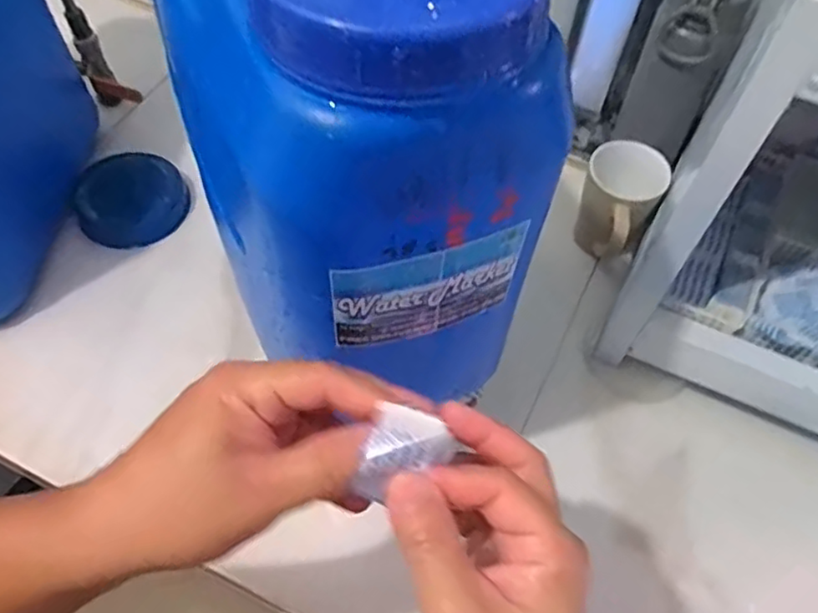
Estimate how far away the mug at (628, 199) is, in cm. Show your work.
Edges: (647, 145), (580, 248)
Physical size ≈ 12.7 cm
Size in pixels = √((647 − 580)² + (248 − 145)²) = 123 px
Focal length ≈ 630 px
Depth = focal length × physical size / size in pixels = 630 × 12.7 / 123 = 65.0 cm
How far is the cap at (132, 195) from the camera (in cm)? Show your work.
Edges: (72, 202), (191, 202)
Physical size ≈ 13.1 cm
Size in pixels = 191 − 72 = 119 px
Depth = focal length × physical size / size in pixels = 630 × 13.1 / 119 = 69.4 cm
